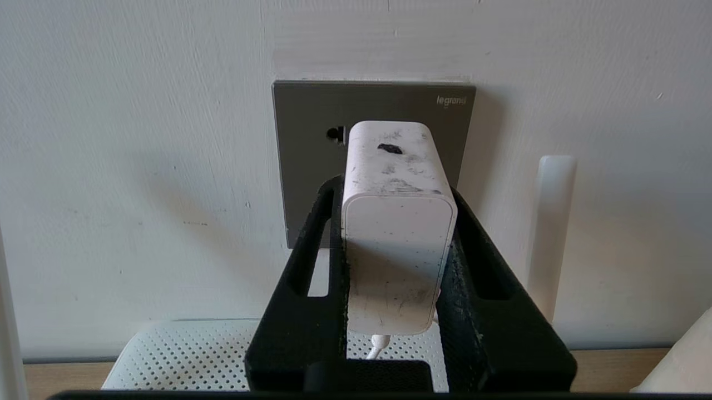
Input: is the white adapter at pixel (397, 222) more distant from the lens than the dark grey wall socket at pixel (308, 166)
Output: no
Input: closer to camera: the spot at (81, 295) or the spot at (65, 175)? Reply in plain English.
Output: Of the two, the spot at (81, 295) and the spot at (65, 175), the one nearest the camera is the spot at (65, 175).
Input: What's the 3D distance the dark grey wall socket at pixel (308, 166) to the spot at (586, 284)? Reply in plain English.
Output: In the real scene, the dark grey wall socket at pixel (308, 166) and the spot at (586, 284) are separated by 20.2 cm, point to point.
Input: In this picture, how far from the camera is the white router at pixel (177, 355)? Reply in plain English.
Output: The white router at pixel (177, 355) is at a depth of 21.3 cm.
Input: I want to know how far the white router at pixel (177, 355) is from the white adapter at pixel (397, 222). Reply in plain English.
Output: The straight-line distance between the white router at pixel (177, 355) and the white adapter at pixel (397, 222) is 18.6 cm.
